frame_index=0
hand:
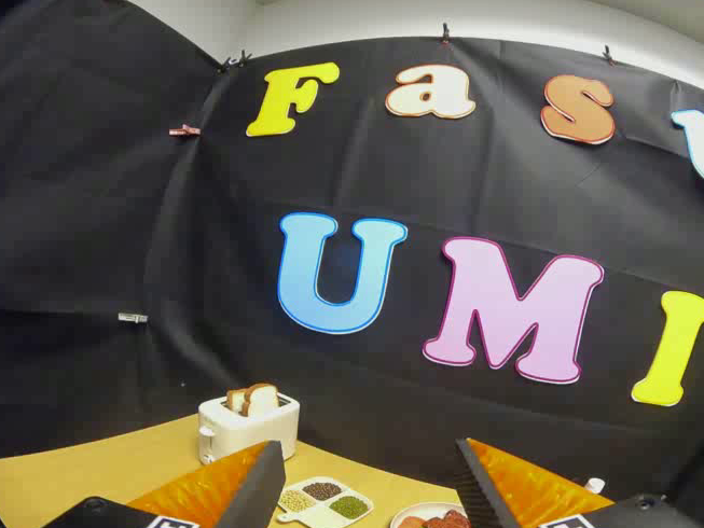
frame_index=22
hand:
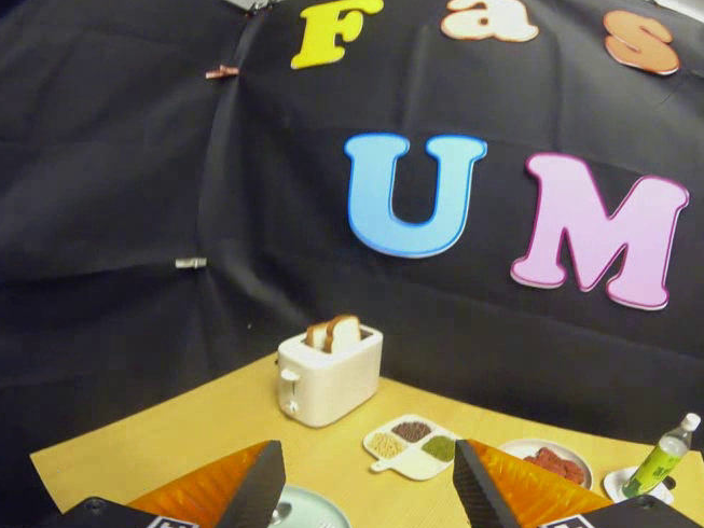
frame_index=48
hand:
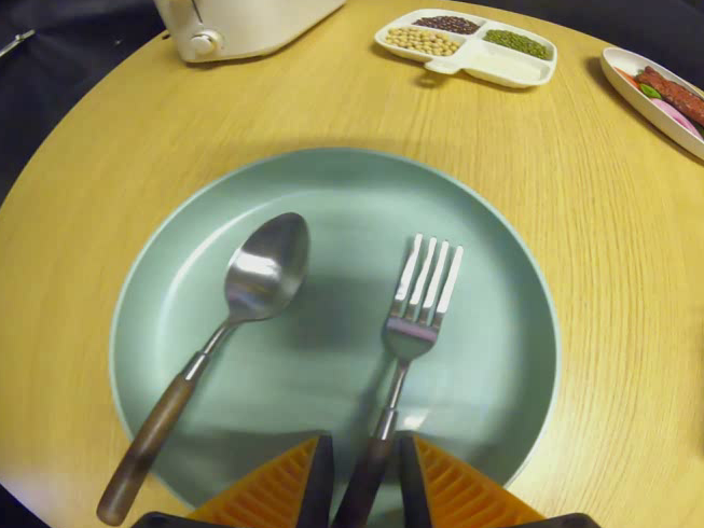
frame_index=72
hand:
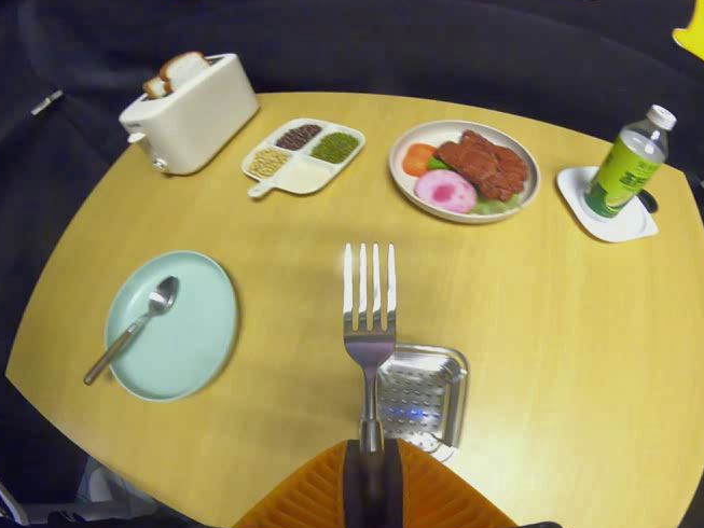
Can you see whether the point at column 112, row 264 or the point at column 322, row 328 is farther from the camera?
The point at column 112, row 264.
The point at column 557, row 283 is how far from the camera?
About 14.0 inches.
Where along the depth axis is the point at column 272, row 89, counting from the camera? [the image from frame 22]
About 35.8 inches.
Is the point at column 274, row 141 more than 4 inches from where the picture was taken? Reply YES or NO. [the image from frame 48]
YES.
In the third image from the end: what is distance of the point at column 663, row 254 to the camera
About 18.8 inches.
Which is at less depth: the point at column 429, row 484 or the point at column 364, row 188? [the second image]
The point at column 429, row 484.
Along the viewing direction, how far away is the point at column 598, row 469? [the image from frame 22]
About 16.7 inches.
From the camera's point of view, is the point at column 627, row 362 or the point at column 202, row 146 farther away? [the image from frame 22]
The point at column 202, row 146.
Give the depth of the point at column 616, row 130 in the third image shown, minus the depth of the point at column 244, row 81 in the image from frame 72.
-12.8 inches.
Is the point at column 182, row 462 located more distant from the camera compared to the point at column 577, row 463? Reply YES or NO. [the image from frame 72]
YES.
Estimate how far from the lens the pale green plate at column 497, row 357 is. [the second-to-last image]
About 5.7 inches.
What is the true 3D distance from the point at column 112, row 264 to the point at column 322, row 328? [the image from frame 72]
About 15.2 inches.
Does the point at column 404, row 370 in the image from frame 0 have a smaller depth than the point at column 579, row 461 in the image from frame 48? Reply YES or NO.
NO.
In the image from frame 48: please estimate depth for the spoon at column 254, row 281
About 6.5 inches.
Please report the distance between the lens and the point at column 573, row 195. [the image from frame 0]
About 24.6 inches.
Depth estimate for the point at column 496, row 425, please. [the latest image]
About 11.3 inches.
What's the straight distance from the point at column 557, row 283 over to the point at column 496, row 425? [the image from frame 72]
About 7.7 inches.
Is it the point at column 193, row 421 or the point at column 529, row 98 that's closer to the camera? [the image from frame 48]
The point at column 193, row 421.
